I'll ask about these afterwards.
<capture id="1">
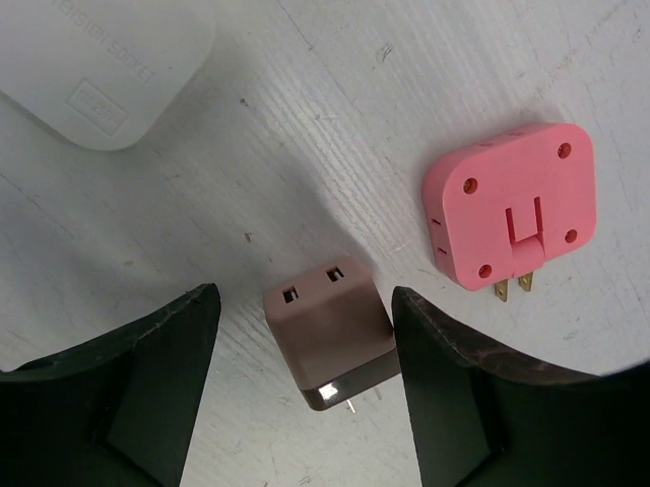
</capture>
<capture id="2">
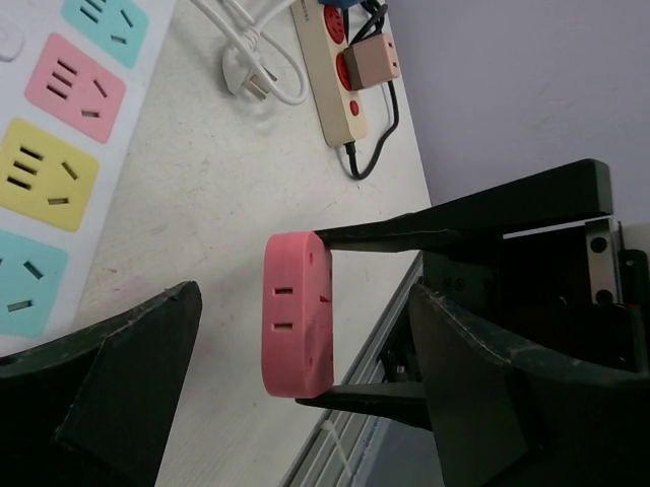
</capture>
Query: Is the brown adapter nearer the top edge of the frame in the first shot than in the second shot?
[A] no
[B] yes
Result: A
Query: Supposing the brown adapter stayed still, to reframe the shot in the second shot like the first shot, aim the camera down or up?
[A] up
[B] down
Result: A
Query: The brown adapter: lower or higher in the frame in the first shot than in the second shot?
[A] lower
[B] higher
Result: A
